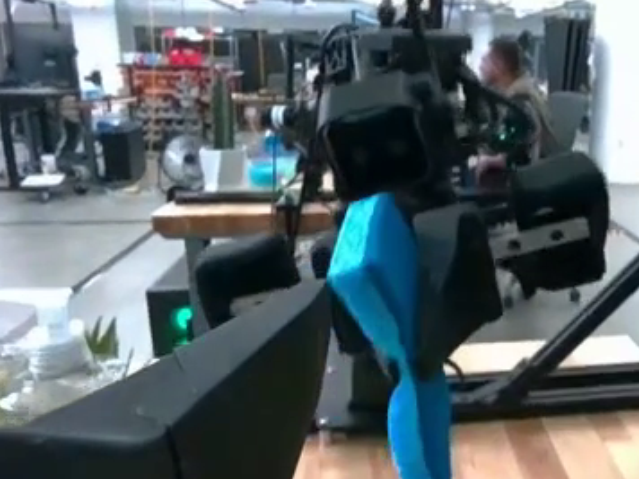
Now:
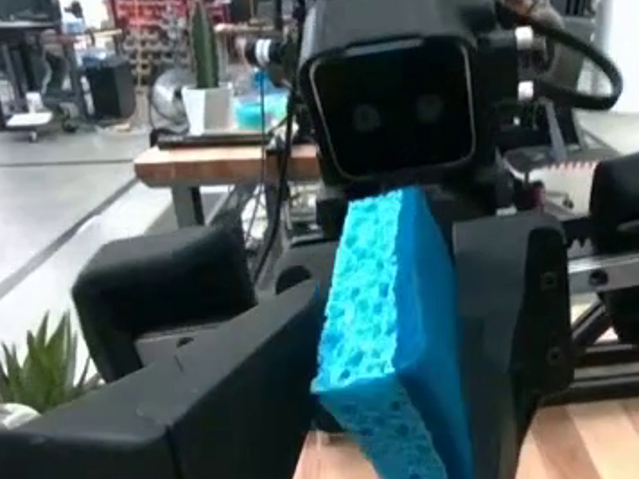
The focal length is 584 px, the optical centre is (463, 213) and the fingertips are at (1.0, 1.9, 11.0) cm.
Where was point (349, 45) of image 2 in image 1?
[346, 113]
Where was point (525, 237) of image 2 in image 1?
[456, 218]
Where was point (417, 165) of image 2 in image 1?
[392, 181]
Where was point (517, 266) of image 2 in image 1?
[452, 237]
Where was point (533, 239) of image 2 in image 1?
[462, 219]
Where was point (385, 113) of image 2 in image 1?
[370, 151]
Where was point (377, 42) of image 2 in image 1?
[364, 110]
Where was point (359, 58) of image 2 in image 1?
[353, 122]
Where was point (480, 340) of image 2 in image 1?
[428, 276]
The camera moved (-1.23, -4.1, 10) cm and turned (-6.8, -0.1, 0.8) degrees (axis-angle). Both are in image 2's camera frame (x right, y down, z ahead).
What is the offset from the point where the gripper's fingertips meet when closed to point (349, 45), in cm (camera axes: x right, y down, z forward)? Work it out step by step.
Same point in image 1: (346, 113)
Lens distortion: small
Without the rotation = (346, 113) rotated by (6.8, 0.1, -0.8) degrees = (342, 42)
Parallax in x = 342 - 349 = -7 px, too small to triangulate
Depth by eye ≈ 16.0 cm
Right of the camera = (x - centre x) * depth / focal length = (349 - 463) * 16.0 / 584 = -3.1 cm
Down from the camera = (y - centre y) * depth / focal length = (45 - 213) * 16.0 / 584 = -4.6 cm
From the fingertips = (right, down, depth) - fingertips = (-3.1, -4.6, 16.0) - (1.0, 1.9, 11.0) = (-4.1, -6.5, 5.0) cm
Is that point where the fingertips would close? no
